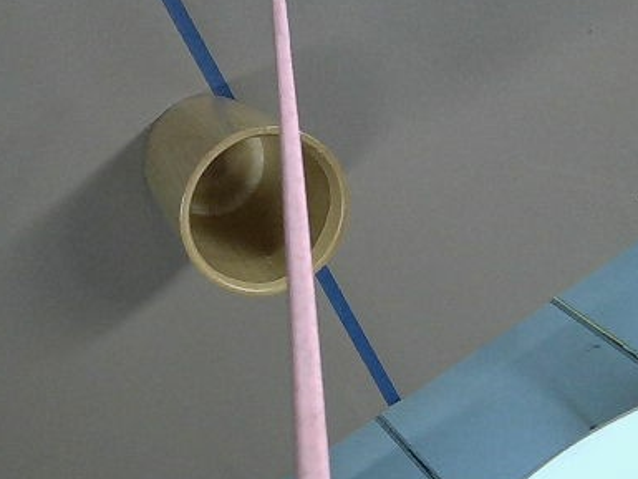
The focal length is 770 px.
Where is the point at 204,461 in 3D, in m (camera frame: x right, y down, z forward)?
(-0.078, 0.151, 0.526)

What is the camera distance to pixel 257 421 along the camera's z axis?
0.532 metres

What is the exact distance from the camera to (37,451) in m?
0.482

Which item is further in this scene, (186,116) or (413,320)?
(413,320)

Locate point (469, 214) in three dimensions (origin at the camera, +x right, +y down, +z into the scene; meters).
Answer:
(0.104, -0.018, 0.544)

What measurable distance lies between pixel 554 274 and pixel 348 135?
19.8 cm

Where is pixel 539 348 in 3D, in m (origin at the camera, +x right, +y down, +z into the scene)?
(0.448, 0.223, 1.634)

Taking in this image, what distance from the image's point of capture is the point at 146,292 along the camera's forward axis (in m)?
0.479

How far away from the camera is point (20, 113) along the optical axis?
1.391 feet

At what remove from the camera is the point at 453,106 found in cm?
51.7

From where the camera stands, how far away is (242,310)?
506 mm

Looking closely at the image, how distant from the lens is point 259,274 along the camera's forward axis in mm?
375

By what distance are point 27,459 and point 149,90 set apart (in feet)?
0.813

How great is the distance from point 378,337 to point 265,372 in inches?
3.28

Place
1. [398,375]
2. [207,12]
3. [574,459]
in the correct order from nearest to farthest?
1. [207,12]
2. [398,375]
3. [574,459]

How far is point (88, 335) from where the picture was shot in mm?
474

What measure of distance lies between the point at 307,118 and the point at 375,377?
0.633ft

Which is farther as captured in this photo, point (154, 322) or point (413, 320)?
point (413, 320)

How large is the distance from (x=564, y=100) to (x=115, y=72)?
12.12 inches

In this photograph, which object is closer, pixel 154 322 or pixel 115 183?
pixel 115 183

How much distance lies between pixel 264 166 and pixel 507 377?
1.274 meters

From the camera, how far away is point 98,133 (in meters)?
0.442

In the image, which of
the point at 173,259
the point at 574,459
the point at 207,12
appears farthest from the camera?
the point at 574,459
